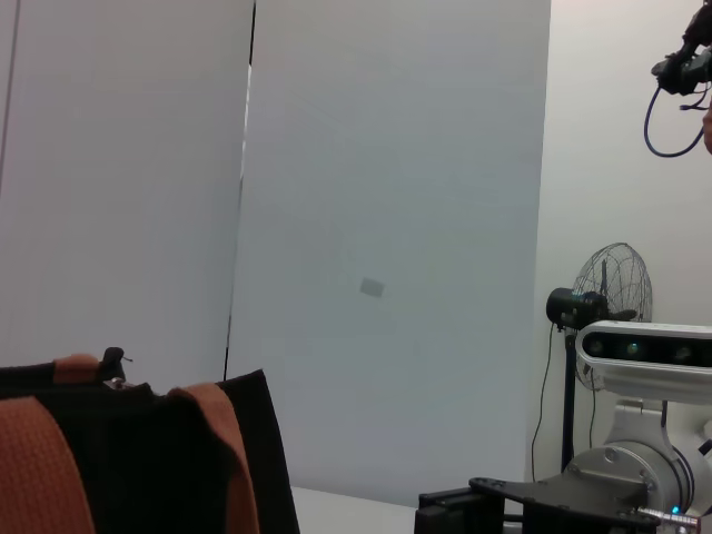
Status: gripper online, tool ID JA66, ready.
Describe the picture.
A black bag with reddish-brown straps sits in front of pale wall panels, with robot equipment carrying a silver camera and a standing fan on the right.
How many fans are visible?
There is one fan visible.
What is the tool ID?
The tool ID is JA66.
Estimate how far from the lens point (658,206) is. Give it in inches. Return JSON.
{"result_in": 76.9}
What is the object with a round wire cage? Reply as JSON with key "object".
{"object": "fan"}
